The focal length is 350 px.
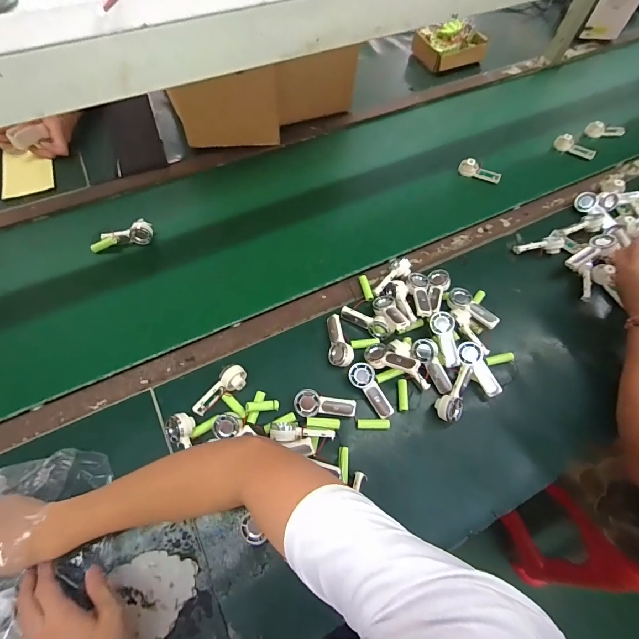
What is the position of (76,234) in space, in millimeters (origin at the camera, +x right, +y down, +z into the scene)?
(-494, -173, 713)

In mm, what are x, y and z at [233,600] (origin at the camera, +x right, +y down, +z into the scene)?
(-107, 349, 436)

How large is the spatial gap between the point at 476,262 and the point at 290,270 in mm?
368

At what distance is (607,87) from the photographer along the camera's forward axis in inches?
42.43

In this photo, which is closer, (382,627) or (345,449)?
(382,627)

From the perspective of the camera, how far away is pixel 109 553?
1.485 ft

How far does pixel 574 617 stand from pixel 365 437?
3.754 ft

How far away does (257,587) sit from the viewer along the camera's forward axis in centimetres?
44.3

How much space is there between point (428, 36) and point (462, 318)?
84.5 centimetres

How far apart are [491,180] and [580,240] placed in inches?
9.10

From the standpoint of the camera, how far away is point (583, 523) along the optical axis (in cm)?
71.5

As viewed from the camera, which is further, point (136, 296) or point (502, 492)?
point (136, 296)

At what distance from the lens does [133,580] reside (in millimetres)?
439

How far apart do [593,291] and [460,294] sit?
0.913 ft

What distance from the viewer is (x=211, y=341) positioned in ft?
1.960

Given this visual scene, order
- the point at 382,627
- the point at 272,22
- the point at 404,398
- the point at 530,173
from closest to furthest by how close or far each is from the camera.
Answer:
the point at 382,627, the point at 272,22, the point at 404,398, the point at 530,173

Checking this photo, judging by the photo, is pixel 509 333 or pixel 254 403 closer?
pixel 254 403

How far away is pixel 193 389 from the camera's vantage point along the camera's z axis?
1.791ft

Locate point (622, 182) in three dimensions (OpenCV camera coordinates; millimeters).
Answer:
(663, -299, 767)

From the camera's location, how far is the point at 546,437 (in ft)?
1.721

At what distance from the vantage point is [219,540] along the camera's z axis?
466 millimetres

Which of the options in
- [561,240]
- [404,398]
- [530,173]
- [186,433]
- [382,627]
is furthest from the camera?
[530,173]

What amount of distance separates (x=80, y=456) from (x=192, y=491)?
21.3cm
